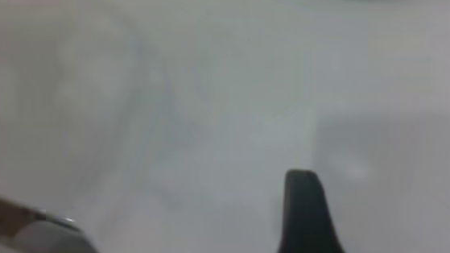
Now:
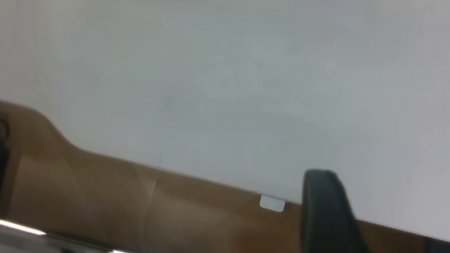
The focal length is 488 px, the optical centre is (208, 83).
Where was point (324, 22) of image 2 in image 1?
[411, 125]
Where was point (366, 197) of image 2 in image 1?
out of view
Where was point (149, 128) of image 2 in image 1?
[192, 248]
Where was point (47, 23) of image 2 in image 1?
[82, 117]
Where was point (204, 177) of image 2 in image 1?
out of view
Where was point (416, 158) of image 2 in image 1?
out of view
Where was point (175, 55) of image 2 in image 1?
[222, 160]
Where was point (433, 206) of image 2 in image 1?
out of view
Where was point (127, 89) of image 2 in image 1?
[168, 198]
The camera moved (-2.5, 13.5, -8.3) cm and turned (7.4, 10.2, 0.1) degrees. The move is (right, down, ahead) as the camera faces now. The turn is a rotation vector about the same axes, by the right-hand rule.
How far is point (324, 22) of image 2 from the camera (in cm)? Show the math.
Match in image 1: (411, 125)
Lens distortion: small
With the camera's turn undone = (411, 125) rotated by (-7.4, -10.2, -0.1) degrees = (318, 185)
Shift in y = 185 - 22 = 163 px
Pixels from centre = 185 - 83 = 102 px
Depth = (focal length · move down - pixels from centre · move ahead) / shift = (488 · 13.5 - 102 · (-8.3)) / 163 = (6588 - (-846.6)) / 163 = 7434.6 / 163 = 45.6 cm
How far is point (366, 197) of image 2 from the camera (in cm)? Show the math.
Match in image 1: out of view, so can't triangulate
Depth ≈ 42.0 cm
